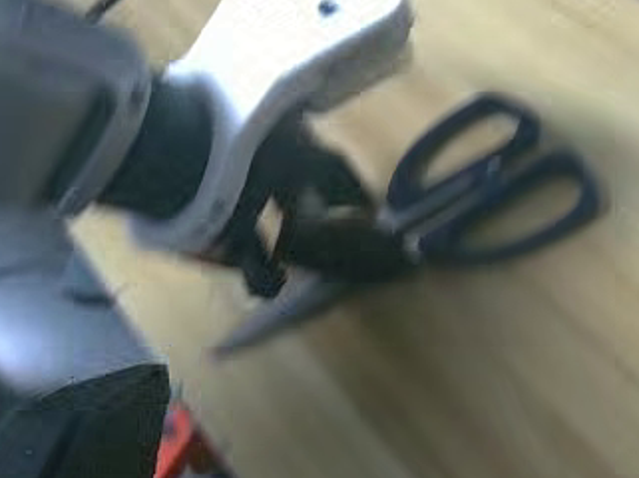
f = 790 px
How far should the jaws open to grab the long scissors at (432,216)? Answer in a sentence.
The real width of the long scissors at (432,216) is roughly 7.7 cm.
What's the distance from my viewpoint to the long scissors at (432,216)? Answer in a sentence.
The camera is separated from the long scissors at (432,216) by 34.4 cm.
